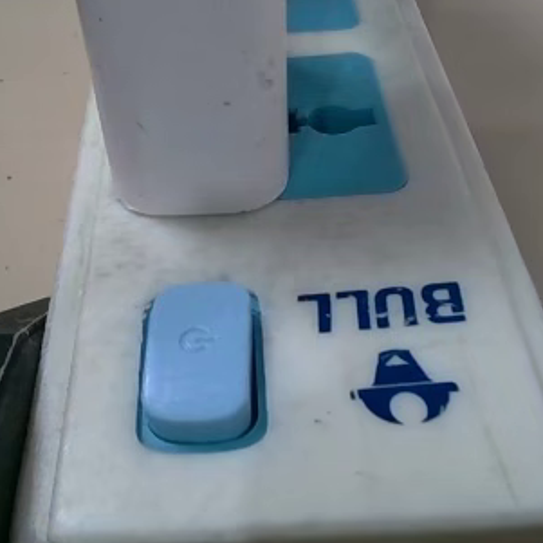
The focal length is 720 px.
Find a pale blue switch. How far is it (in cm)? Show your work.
Position in the image: (197, 395)
Edges: (143, 362), (251, 362)
Apparent span = 251 - 143 = 108 px
True span ≈ 1.1 cm
Distance from the camera = focal length × true span / apparent span = 720 × 1.1 / 108 = 7.3 cm
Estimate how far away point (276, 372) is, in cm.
7.2
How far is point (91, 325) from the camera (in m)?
0.076
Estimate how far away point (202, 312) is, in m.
0.074
